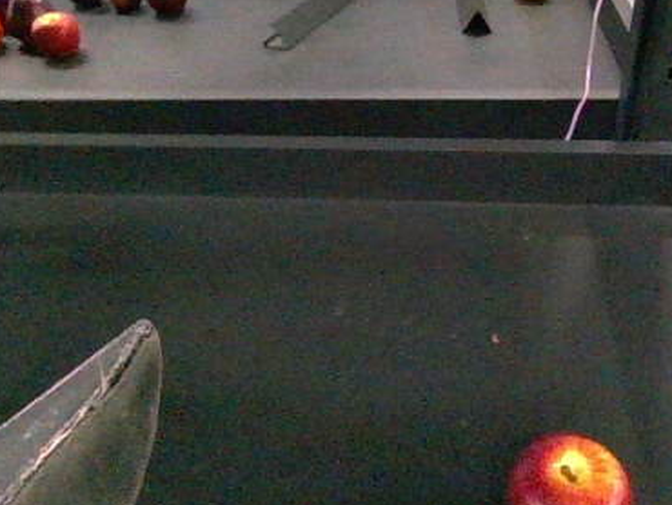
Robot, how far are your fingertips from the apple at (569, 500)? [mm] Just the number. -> 392
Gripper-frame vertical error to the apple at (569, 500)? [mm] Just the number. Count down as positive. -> 316
